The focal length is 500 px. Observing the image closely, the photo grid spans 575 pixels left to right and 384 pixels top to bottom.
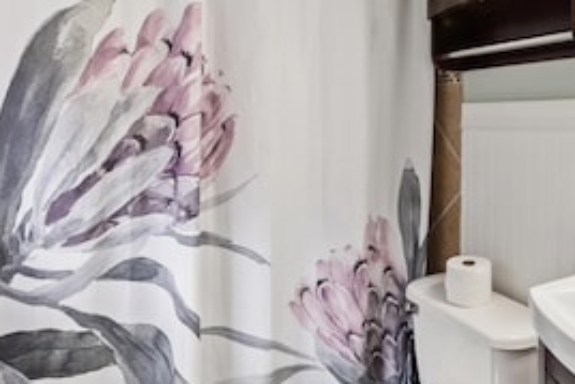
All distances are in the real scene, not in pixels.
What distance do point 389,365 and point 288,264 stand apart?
521 mm

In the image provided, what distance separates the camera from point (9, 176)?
129 cm

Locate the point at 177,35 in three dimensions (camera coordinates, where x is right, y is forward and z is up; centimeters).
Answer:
(-28, 133, 42)

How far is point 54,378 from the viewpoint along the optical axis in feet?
4.59

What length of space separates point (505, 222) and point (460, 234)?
9.1 inches

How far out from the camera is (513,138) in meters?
1.37

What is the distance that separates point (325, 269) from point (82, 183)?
0.72 m

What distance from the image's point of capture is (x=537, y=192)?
4.29 ft

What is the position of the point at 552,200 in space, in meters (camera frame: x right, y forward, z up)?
(0.71, 1.26, -0.02)

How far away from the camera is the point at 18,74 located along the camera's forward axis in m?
1.25

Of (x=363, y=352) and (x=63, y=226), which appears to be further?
(x=363, y=352)

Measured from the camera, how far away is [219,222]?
1507mm

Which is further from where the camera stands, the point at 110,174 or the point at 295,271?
the point at 295,271

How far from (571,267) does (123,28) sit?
51.0 inches

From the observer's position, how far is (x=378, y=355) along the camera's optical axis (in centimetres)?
174

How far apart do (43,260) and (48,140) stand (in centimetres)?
28

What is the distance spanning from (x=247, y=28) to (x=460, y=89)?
2.39 ft

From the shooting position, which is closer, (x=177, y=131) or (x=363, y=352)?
(x=177, y=131)

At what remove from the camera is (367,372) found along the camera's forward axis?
1734 millimetres

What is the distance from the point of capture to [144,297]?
1.42 metres

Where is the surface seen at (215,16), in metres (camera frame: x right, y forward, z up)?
(-0.20, 1.42, 0.51)

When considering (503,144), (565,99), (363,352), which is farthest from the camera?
(363,352)

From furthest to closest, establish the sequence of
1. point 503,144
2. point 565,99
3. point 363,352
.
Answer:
point 363,352 > point 503,144 > point 565,99
